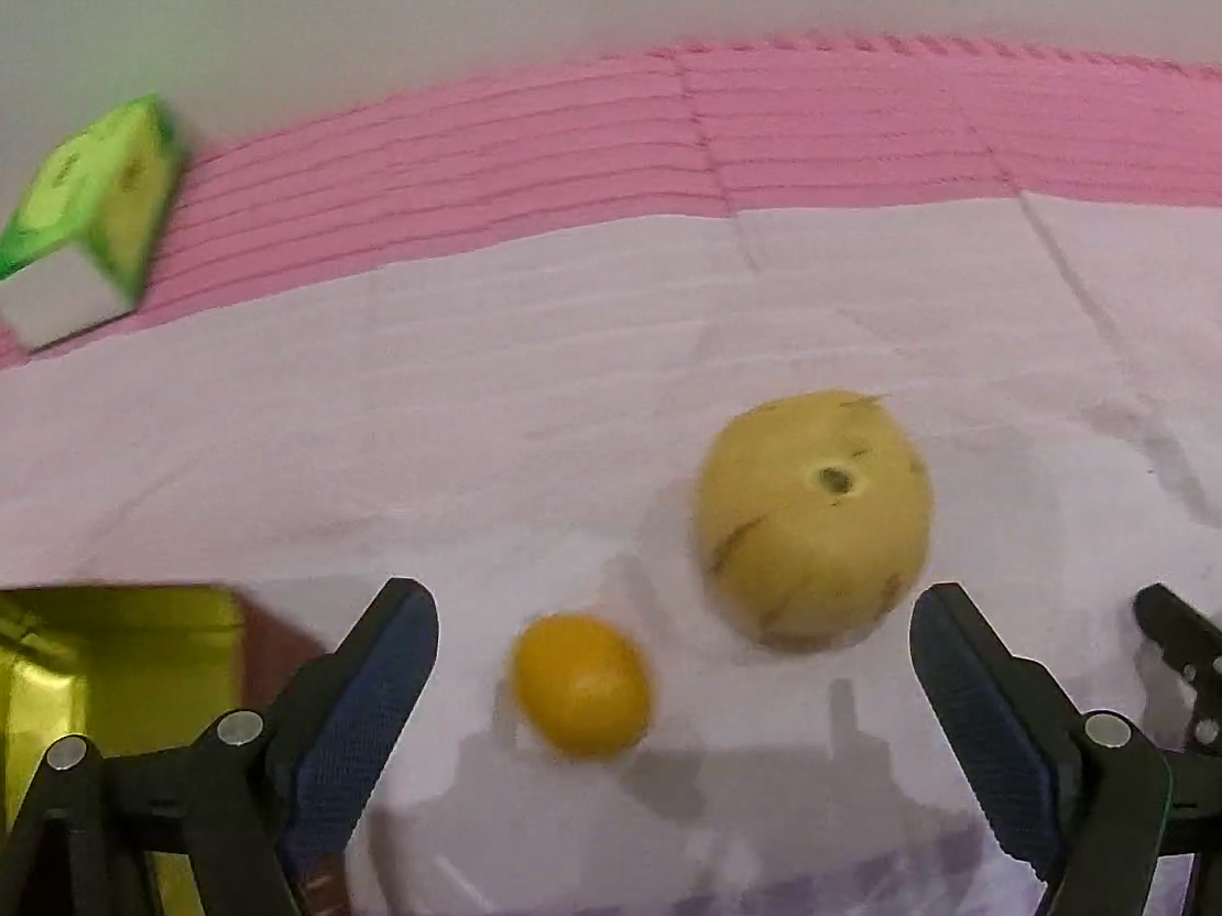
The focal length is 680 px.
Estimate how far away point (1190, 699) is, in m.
0.163
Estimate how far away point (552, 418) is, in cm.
22.8
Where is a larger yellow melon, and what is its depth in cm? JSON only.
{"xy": [811, 489], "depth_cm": 16.1}
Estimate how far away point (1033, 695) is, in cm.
7.5
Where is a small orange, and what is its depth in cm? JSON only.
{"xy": [579, 677], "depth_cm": 15.2}
